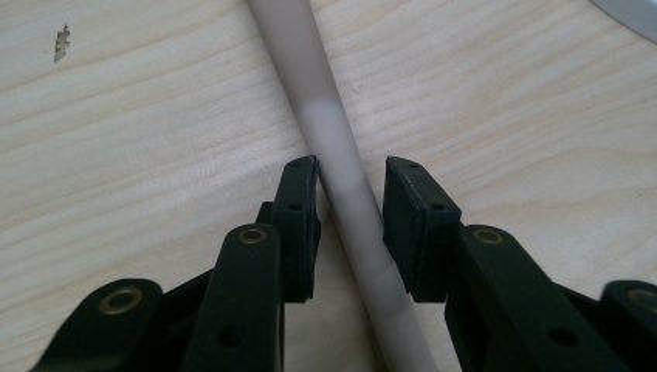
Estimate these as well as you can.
From the viewpoint of this photo, the surface at (x=344, y=103) is 0.125 m away.
The distance between the lens and the surface at (x=55, y=179) is 0.124 m.
The surface at (x=217, y=141) lies at roughly 0.124 m from the camera.
The additional distance from the camera to the surface at (x=501, y=28), beyond the handle located at (x=341, y=179), is 0.032 m.
The picture puts the surface at (x=395, y=220) at a depth of 0.089 m.
